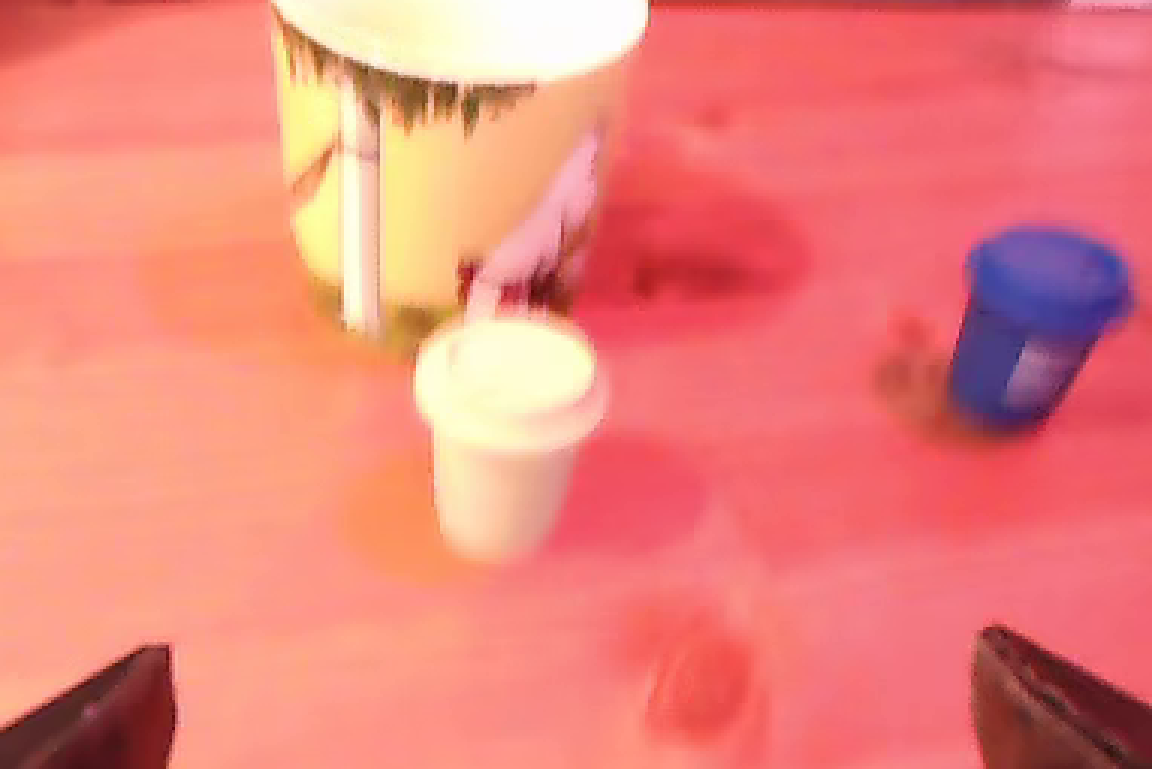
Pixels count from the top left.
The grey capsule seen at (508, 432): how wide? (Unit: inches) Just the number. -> 1.3
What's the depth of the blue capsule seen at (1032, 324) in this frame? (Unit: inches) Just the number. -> 11.6
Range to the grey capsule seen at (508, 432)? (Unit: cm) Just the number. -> 24.7
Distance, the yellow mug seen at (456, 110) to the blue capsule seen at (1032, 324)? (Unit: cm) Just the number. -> 13.2
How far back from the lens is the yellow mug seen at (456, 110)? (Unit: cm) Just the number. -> 27.0
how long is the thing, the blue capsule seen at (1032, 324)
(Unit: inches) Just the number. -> 1.9
